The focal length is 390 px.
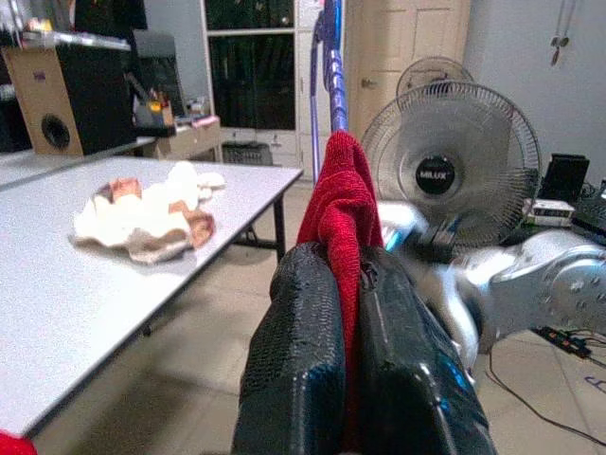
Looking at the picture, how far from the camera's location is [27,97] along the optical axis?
1.205m

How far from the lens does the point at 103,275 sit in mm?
584

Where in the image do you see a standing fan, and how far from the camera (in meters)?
(436, 161), 0.976 meters

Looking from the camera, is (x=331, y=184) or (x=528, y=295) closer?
(x=331, y=184)

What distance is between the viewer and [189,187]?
0.874 metres

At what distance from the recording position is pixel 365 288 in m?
0.072

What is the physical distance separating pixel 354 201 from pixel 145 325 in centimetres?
47.5

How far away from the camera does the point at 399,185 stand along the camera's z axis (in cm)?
106.5

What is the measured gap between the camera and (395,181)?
1066 mm

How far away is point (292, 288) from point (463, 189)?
3.334 ft

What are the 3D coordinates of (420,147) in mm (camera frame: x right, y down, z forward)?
(303, -216, 1004)

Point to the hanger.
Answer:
[329,67]

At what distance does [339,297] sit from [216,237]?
65.1 cm

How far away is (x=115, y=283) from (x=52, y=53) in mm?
939

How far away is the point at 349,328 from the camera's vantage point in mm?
68

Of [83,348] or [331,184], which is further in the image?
[83,348]

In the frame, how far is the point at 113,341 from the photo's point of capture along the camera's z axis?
44.5 cm

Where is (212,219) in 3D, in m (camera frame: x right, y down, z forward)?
(-0.180, -0.018, 0.734)

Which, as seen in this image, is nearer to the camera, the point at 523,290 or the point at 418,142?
the point at 523,290
